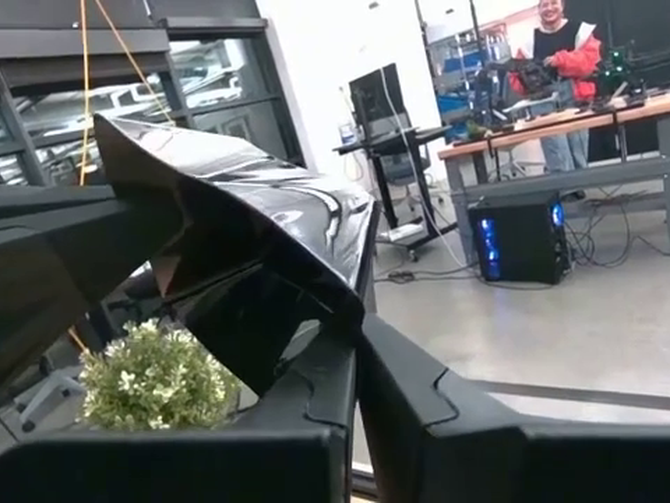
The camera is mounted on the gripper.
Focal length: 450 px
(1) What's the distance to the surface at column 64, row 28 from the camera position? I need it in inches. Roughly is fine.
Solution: The depth is 135in.
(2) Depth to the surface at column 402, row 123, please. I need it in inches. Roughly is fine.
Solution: 132in, roughly.
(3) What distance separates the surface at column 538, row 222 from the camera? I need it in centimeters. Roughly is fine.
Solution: That's 257cm.
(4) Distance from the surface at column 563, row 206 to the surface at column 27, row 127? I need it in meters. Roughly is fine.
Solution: Approximately 3.82m.
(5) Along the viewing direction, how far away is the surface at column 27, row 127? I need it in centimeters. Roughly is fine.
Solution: It's about 331cm away.
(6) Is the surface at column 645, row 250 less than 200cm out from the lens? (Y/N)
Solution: N
